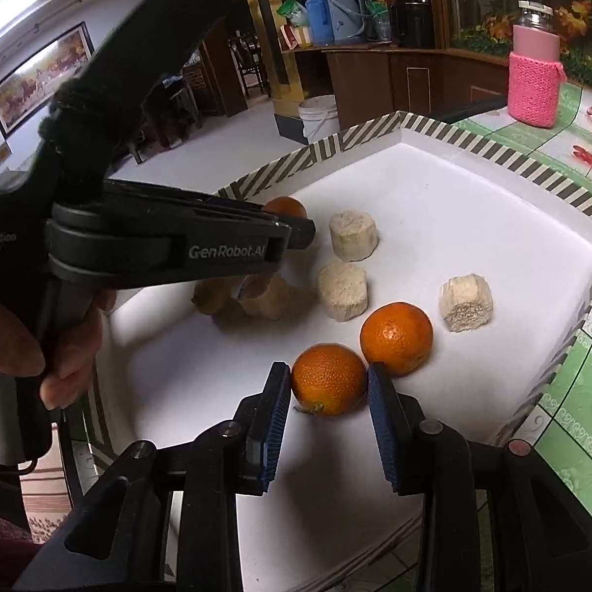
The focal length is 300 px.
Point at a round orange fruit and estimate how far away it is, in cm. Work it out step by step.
Pixel: (396, 336)
Endpoints: (365, 320), (429, 353)
Apparent size = √((429 − 365)² + (353 − 320)²) = 72 px
Real size ≈ 3.1 cm
Distance from the camera = focal length × real size ÷ apparent size = 300 × 3.1 ÷ 72 = 12.9 cm
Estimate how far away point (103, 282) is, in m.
0.061
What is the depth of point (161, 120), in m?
2.580
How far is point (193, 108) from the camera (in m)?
2.908
